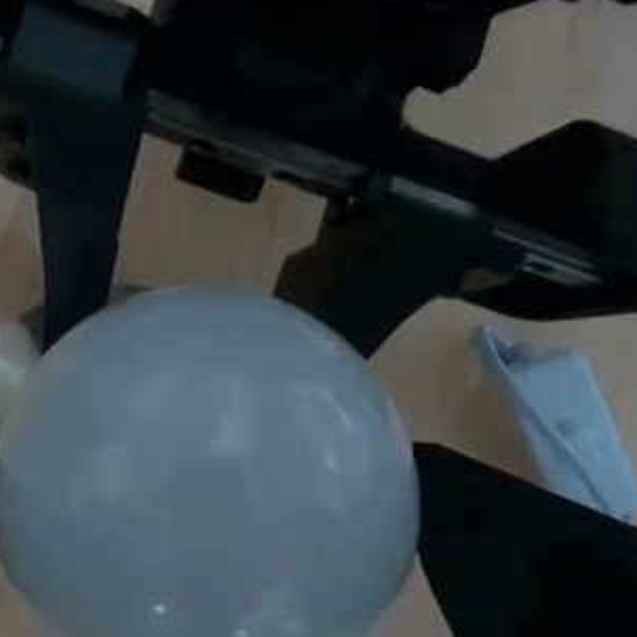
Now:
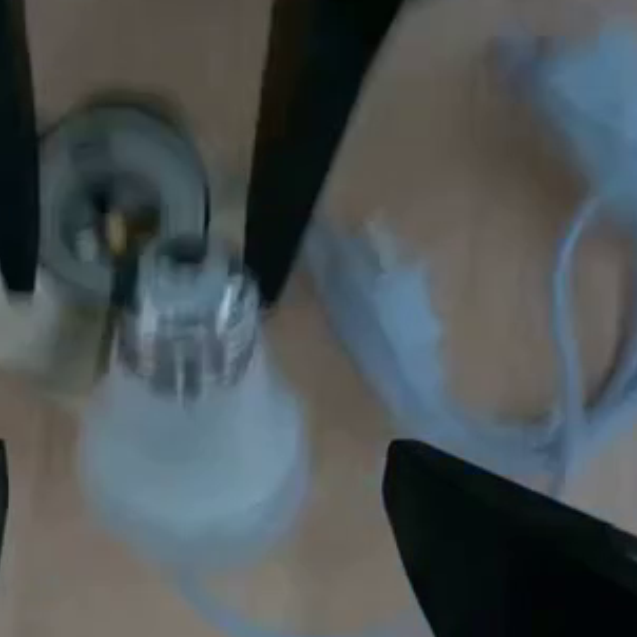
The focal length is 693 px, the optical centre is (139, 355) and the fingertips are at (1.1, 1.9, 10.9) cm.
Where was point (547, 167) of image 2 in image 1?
[505, 447]
